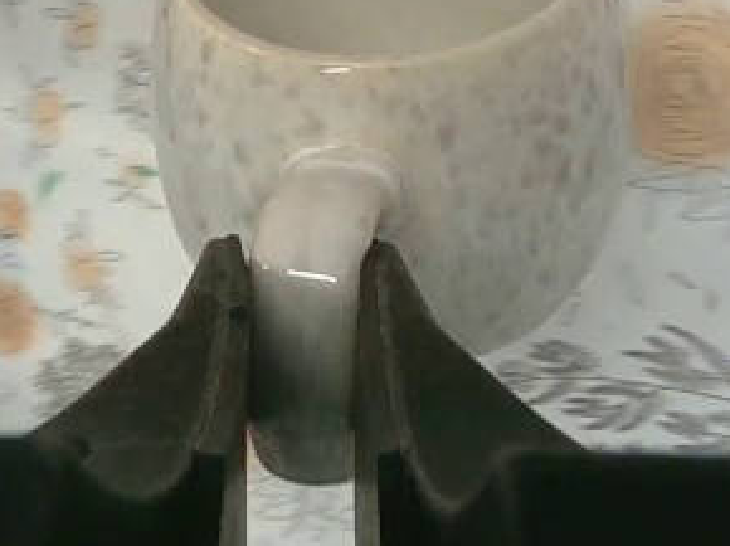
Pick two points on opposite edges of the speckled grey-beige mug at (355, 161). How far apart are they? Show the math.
Actual size: about 8.5 cm
Edge pixels: (162, 174), (627, 144)
Size in pixels = sqrt((627 - 162)^2 + (174 - 144)^2) = 466 px
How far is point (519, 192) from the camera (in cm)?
16.1
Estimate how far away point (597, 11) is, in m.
0.163
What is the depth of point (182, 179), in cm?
18.0
